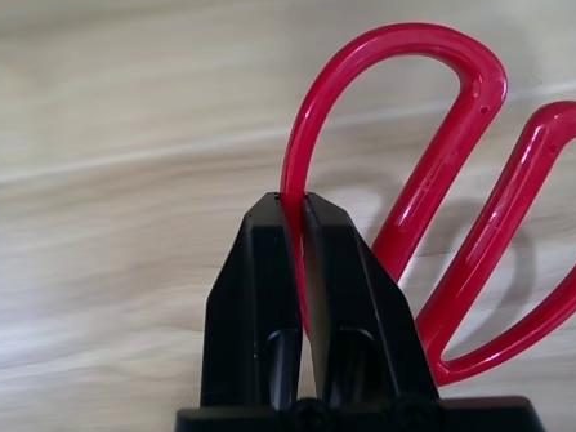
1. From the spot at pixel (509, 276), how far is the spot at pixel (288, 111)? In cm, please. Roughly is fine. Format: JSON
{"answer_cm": 12}
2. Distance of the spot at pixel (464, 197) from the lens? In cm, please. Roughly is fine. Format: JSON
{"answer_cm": 23}
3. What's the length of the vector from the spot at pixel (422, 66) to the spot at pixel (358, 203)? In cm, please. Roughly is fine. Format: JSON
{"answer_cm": 7}
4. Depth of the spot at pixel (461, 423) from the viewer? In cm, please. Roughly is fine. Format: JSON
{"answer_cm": 7}
